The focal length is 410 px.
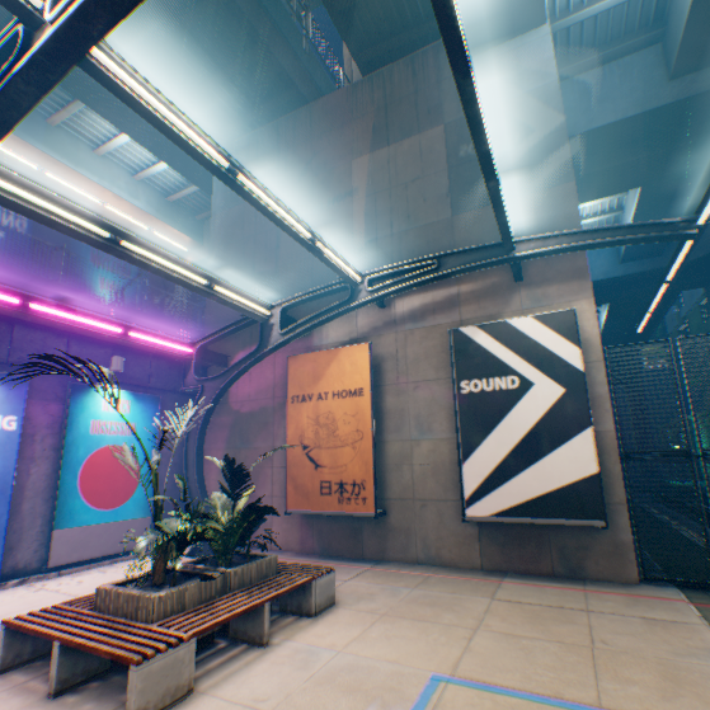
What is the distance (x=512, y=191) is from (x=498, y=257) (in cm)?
294

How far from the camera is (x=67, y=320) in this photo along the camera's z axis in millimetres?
9531

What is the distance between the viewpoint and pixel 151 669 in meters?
3.92

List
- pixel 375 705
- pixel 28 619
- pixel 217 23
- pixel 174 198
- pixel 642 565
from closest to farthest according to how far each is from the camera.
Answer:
pixel 375 705
pixel 28 619
pixel 642 565
pixel 217 23
pixel 174 198

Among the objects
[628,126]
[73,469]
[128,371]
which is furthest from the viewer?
[628,126]

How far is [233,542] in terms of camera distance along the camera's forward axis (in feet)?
21.3

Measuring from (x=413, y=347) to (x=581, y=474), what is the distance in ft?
16.3

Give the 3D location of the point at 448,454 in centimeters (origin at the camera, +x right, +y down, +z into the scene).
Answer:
(234, 249, 1004)

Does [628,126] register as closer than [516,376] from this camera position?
No

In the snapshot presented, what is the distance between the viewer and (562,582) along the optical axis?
8035mm

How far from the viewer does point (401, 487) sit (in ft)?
34.0

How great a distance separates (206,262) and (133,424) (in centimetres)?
1249

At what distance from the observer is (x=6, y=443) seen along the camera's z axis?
8744 millimetres

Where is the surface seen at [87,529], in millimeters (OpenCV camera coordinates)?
(-6717, 4385, 9893)

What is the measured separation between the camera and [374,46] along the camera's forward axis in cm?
1360

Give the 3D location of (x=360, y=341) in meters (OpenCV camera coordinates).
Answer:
(0.15, -0.37, 11.90)

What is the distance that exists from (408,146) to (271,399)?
29.0ft

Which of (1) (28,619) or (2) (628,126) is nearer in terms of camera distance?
(1) (28,619)

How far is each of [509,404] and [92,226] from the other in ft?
28.9

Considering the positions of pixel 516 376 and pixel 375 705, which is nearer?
pixel 375 705

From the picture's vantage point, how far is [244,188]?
6.63 metres

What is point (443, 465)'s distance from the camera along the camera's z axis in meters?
10.0

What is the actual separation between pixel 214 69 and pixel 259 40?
2.15m
